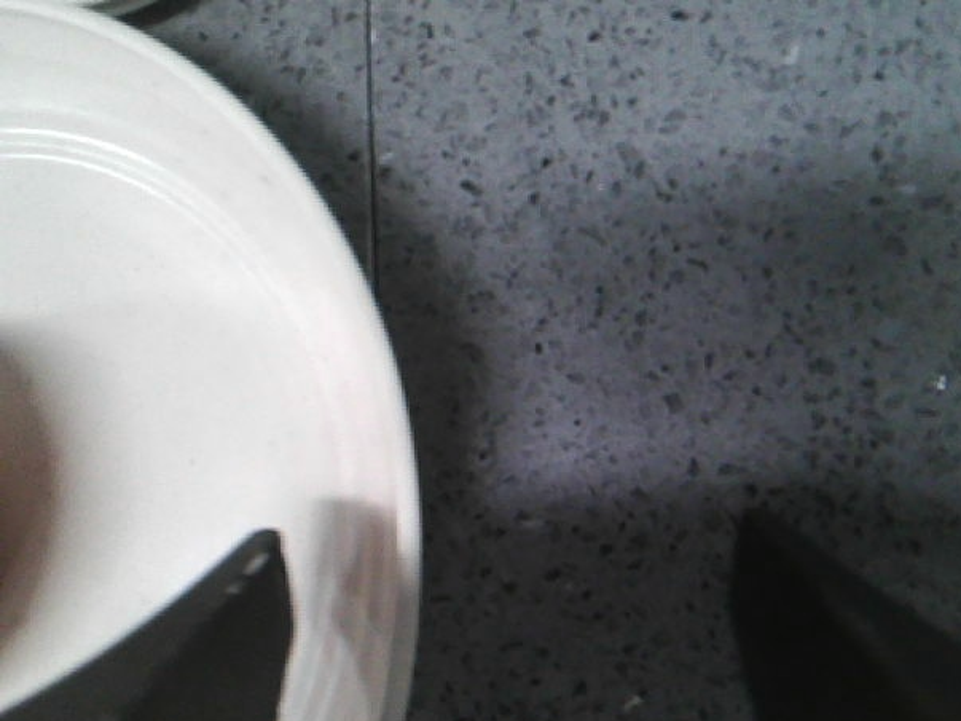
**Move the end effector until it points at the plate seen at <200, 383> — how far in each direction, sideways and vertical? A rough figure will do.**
Left 6 cm / up 2 cm

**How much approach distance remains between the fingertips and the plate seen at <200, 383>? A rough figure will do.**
~4 cm

